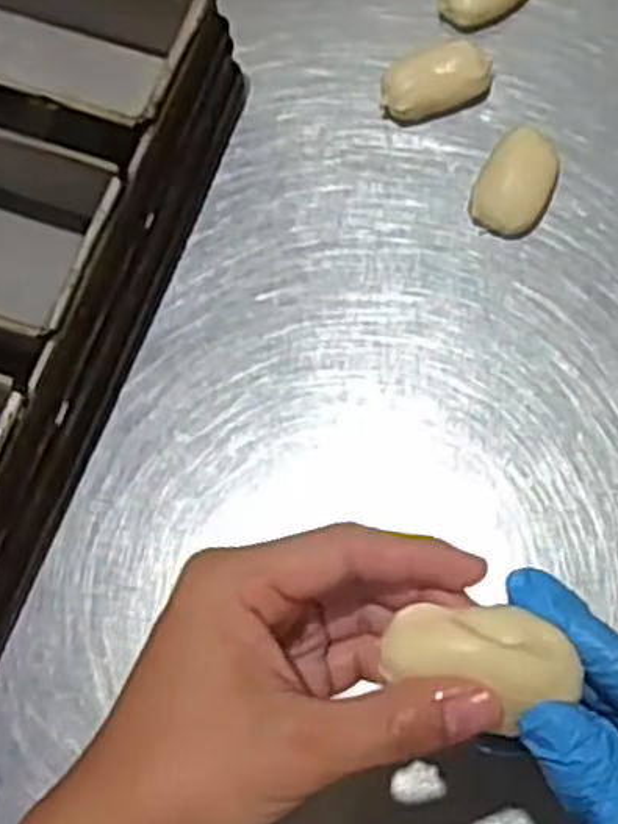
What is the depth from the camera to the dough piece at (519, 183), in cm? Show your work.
Edges: (543, 134), (489, 234)
Physical span across the line of sight ~ 6.7 cm
Span in pixels = sqrt((543 - 489)**2 + (234 - 134)**2) = 114 px
Focal length ~ 1020 px
Depth = focal length * physical span / span in pixels = 1020 * 6.7 / 114 = 59.9 cm
